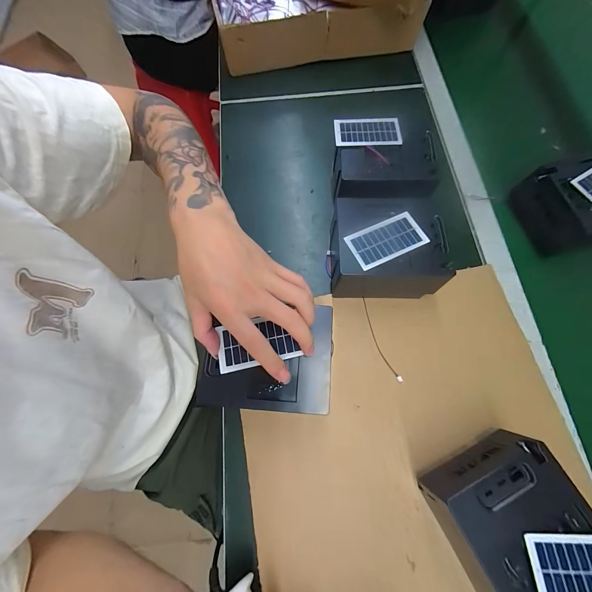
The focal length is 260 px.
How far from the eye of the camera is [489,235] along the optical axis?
1.301 ft

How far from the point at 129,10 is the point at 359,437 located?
1172mm

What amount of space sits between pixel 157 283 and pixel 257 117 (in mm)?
391

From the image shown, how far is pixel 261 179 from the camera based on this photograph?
17.48 inches

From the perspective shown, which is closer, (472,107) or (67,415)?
(67,415)

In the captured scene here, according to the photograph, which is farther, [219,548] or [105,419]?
[105,419]

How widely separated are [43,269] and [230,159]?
0.32 meters

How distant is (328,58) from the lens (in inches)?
19.93

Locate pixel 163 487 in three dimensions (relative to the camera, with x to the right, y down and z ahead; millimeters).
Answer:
(-235, 338, 454)

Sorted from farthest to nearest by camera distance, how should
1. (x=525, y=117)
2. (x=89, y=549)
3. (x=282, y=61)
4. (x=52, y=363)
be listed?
(x=525, y=117) > (x=282, y=61) > (x=89, y=549) > (x=52, y=363)

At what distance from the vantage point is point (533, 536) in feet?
0.76

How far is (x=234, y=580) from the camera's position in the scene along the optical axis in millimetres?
264

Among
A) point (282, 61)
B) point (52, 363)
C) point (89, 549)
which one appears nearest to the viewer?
point (52, 363)

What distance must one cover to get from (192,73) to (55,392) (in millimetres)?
1013

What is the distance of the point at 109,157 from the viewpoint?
292 millimetres

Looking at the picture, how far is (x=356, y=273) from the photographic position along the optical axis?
30.7cm

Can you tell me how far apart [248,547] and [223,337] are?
9.24 inches

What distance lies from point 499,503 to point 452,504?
1.73 inches

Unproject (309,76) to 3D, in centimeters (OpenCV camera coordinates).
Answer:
(2.7, -43.0, 50.5)

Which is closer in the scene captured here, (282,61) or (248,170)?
(248,170)

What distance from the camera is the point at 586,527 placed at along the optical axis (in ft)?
0.76

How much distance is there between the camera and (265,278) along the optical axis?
0.801 ft

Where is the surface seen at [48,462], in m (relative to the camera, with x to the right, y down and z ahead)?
(-0.277, 0.186, 0.288)
